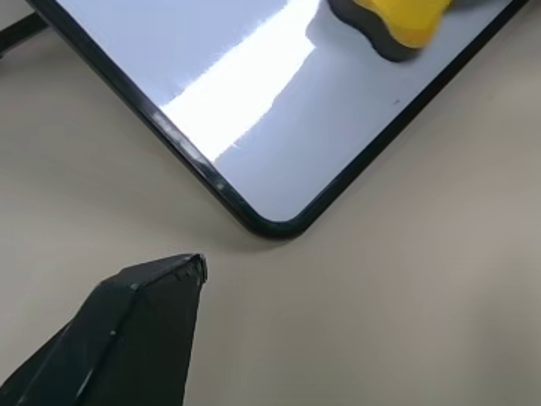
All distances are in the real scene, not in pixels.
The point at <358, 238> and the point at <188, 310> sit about 9.5 cm from each other.
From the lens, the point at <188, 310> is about 9.8 cm away.
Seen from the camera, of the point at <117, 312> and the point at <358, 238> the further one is the point at <358, 238>.
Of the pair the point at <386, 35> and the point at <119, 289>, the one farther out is the point at <386, 35>.
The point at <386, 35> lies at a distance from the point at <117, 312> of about 13.9 cm.
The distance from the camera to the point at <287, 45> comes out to 17.8 cm.
